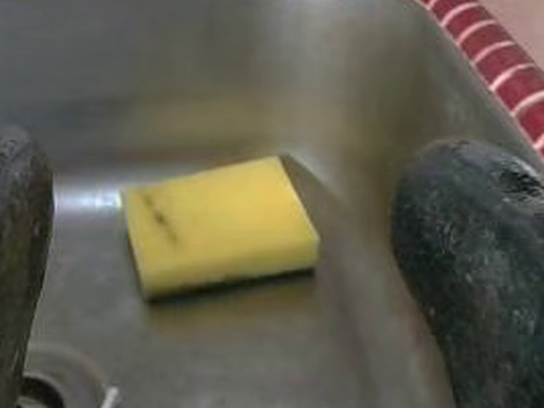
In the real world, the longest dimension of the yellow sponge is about 3.7 inches.
